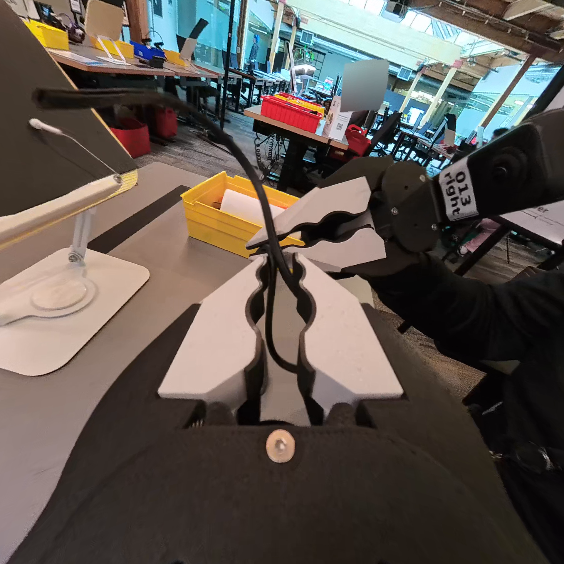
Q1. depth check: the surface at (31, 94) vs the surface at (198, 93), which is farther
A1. Comparing the surface at (198, 93) and the surface at (31, 94), the more distant object is the surface at (198, 93).

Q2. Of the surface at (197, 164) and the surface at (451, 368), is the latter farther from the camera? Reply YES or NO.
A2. NO

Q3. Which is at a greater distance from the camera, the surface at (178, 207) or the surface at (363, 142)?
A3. Comparing how far the surface at (178, 207) and the surface at (363, 142) are from the camera, the farther is the surface at (363, 142).

